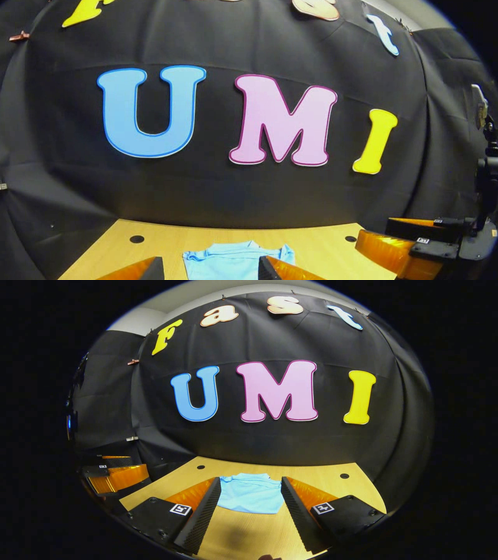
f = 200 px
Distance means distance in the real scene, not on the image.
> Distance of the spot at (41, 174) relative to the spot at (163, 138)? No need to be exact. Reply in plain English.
Straight-line distance, the spot at (163, 138) to the spot at (41, 174): 52 centimeters.
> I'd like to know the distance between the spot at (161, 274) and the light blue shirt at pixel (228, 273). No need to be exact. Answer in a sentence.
The distance separating the spot at (161, 274) and the light blue shirt at pixel (228, 273) is roughly 43 centimeters.
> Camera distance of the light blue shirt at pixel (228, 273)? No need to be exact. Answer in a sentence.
The light blue shirt at pixel (228, 273) is at a depth of 42 centimeters.
